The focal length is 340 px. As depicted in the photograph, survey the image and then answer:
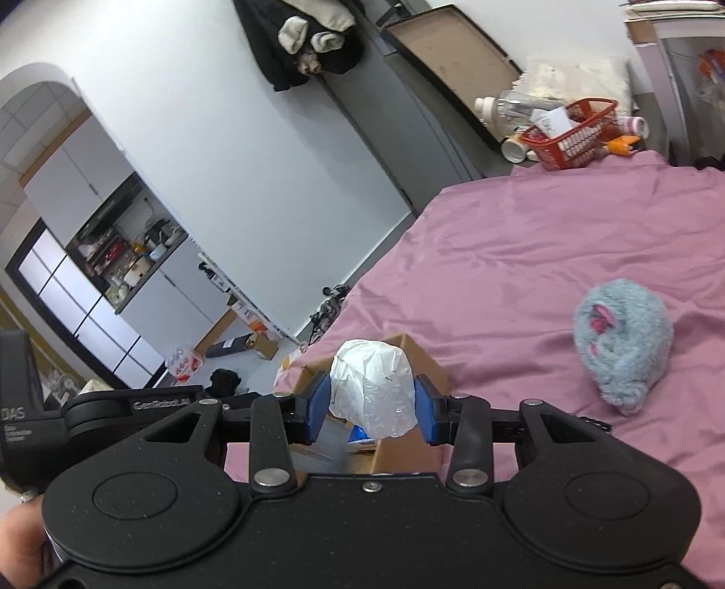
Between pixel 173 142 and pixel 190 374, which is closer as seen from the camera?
pixel 173 142

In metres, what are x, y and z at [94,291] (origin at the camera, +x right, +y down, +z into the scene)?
(-2.354, -0.068, 2.142)

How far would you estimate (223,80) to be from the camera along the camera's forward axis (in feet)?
3.743

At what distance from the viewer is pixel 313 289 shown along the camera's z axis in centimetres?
156.3

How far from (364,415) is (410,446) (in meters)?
0.147

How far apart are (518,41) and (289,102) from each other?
103.3 cm

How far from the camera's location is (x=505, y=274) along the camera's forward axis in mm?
414

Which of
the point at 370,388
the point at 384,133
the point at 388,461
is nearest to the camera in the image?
the point at 370,388

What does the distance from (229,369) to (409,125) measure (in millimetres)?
1630

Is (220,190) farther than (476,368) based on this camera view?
Yes

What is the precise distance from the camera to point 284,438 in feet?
0.233

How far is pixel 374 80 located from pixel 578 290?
1277mm

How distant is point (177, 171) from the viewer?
3.798 ft

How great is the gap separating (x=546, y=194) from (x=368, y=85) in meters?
1.112

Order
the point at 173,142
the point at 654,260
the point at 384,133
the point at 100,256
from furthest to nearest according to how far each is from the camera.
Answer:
the point at 100,256
the point at 384,133
the point at 173,142
the point at 654,260

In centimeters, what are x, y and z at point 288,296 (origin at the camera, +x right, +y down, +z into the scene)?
(-37.9, -1.6, 150.7)

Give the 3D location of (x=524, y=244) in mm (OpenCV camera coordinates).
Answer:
(209, -76, 426)

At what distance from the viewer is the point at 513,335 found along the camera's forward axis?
0.336 metres

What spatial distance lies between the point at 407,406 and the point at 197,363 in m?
2.447

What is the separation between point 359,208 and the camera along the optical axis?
1616mm

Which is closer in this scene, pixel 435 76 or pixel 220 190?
pixel 435 76

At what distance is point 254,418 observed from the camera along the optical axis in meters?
0.079

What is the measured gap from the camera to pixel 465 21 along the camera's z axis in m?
0.723
